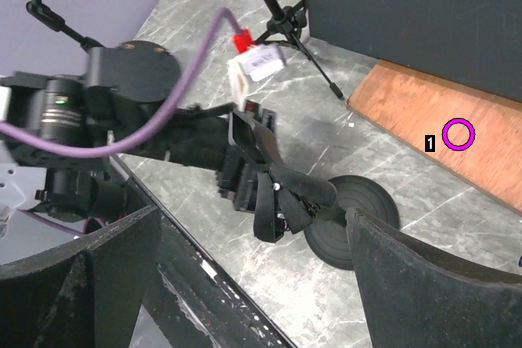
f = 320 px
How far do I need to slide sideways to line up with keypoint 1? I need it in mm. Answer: Right 214 mm
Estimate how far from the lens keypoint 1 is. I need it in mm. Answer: 334 mm
